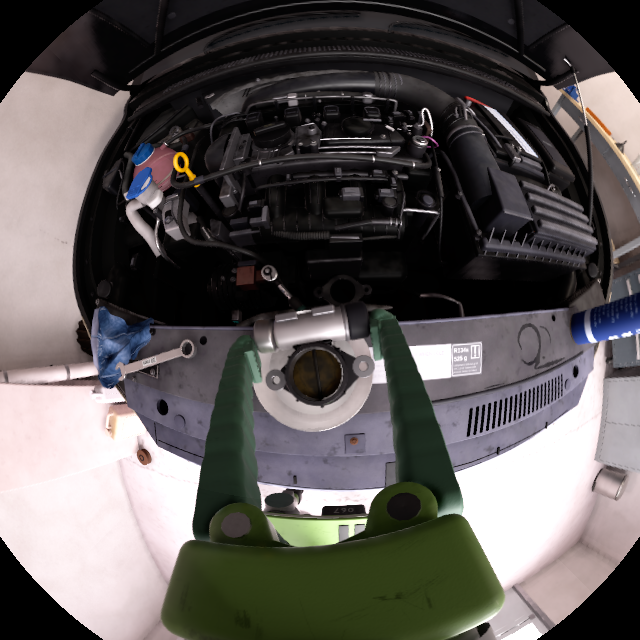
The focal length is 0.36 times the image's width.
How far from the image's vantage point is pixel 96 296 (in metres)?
0.41

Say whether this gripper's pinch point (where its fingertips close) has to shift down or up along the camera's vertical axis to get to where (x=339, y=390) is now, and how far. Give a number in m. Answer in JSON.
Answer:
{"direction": "down", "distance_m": 0.042}

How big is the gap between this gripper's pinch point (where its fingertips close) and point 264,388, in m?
0.11

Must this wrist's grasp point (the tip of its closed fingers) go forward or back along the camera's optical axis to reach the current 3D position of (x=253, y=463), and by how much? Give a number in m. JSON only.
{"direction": "back", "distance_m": 0.140}

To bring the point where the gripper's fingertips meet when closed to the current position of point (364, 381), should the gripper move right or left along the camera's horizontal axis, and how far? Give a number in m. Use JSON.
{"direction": "right", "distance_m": 0.061}

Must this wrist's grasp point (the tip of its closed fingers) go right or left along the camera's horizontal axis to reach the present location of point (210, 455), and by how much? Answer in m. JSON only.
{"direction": "left", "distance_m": 0.039}

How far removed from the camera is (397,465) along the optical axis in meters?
0.07

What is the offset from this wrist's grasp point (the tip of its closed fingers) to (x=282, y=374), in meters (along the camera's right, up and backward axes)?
(-0.033, -0.036, -0.008)

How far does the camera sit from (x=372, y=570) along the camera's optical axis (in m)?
0.02

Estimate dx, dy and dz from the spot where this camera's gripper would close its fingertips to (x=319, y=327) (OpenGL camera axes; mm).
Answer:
(6, 15, 15)

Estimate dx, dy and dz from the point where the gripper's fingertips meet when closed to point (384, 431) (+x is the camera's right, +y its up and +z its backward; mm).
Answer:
(96, -132, -55)

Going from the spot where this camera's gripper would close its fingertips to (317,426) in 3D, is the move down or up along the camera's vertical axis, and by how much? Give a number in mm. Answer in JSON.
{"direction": "down", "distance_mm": 109}

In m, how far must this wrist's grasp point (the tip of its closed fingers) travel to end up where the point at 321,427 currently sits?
0.11

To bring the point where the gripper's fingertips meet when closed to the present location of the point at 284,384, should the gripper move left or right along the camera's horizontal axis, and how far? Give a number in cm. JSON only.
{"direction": "left", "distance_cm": 3.1}

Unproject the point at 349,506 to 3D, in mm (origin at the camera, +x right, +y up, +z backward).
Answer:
(94, -592, -570)

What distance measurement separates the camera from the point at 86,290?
40.6 centimetres

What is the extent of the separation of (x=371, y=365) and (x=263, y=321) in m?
0.12

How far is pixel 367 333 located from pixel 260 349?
10.5 cm

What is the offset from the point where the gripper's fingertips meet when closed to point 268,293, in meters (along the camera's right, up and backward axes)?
(-0.117, 0.085, -0.313)

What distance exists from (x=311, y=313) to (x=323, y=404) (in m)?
0.09
